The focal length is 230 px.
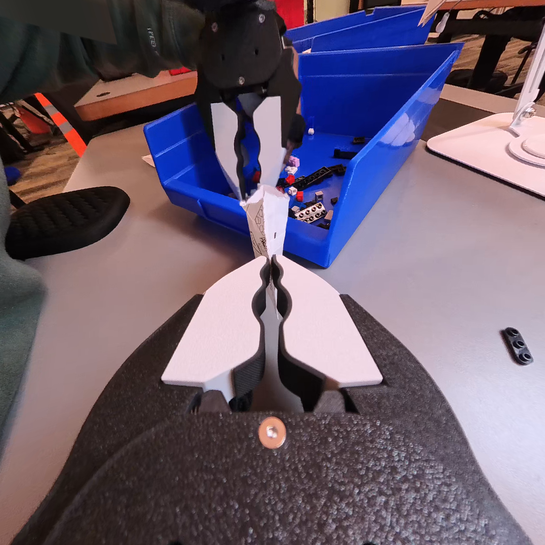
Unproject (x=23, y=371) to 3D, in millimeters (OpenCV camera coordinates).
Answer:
(-204, 81, 188)

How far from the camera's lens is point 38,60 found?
242mm

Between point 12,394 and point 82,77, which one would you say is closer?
point 12,394

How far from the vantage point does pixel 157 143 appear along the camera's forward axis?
0.236 metres

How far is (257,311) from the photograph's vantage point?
98 millimetres

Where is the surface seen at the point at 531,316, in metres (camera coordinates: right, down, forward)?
(0.178, 0.031, 0.157)

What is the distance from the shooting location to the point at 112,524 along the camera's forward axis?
38 mm

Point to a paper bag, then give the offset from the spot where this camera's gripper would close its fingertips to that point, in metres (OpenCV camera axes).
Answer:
[270, 219], offset (-0.001, -0.022, -0.012)

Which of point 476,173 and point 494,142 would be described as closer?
point 476,173

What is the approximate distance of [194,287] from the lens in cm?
21.9

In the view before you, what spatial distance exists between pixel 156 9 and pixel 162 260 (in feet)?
0.842

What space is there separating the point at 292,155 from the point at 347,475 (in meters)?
0.361

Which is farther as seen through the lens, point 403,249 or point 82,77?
point 82,77

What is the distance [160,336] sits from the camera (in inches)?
3.02

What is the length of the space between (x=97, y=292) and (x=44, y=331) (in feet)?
0.170

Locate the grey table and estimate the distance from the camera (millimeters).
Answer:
(413, 265), 199 millimeters

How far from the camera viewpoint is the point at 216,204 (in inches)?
8.39

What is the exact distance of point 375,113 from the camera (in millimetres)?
319

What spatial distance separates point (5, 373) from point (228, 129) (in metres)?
0.287
